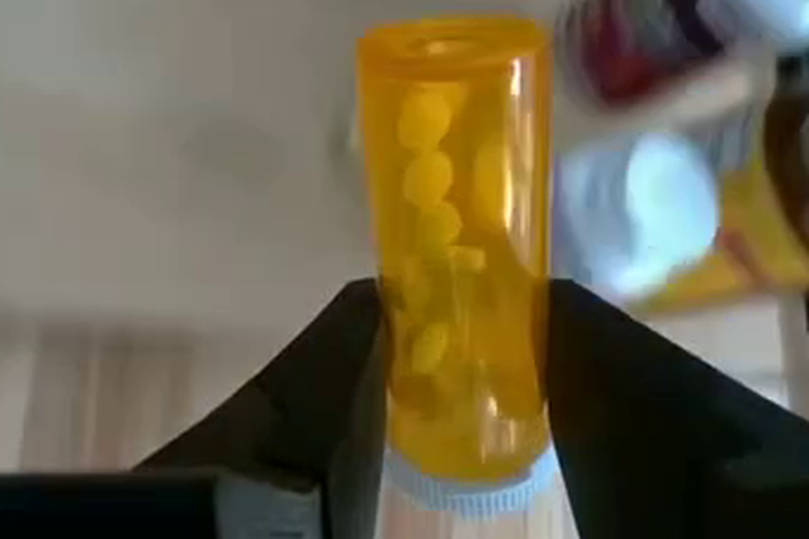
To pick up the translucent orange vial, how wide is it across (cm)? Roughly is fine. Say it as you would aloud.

two centimetres

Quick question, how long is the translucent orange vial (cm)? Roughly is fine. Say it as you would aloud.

six centimetres

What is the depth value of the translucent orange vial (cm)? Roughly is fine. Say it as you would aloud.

eight centimetres

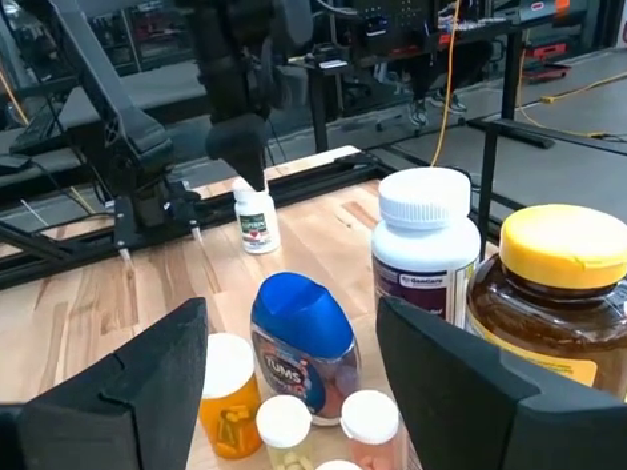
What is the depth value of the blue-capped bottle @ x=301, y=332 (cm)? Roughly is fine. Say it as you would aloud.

twenty-three centimetres

